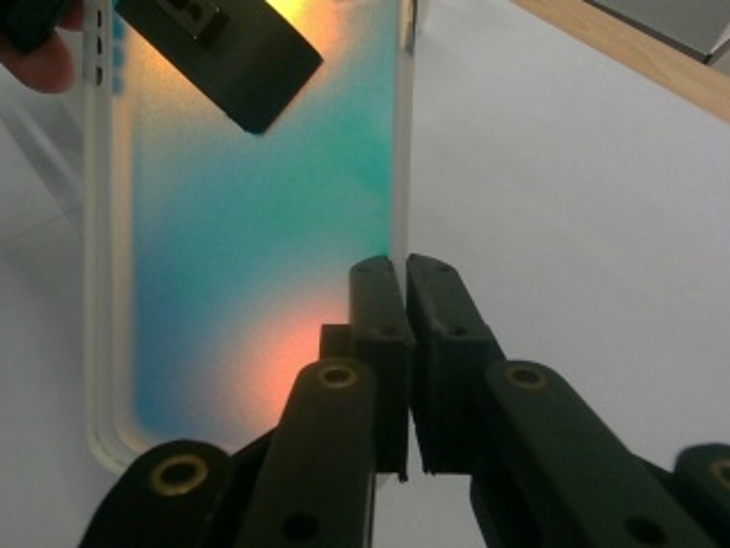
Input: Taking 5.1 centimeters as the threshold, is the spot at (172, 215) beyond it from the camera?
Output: Yes
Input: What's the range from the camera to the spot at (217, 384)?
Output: About 12.1 centimeters
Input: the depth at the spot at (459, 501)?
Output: About 20.3 centimeters
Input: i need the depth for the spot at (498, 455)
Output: About 6.8 centimeters
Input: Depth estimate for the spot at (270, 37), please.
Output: About 10.2 centimeters
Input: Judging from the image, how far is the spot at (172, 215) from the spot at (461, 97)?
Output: About 28.4 centimeters
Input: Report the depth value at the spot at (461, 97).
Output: About 35.2 centimeters
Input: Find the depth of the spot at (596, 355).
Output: About 24.6 centimeters
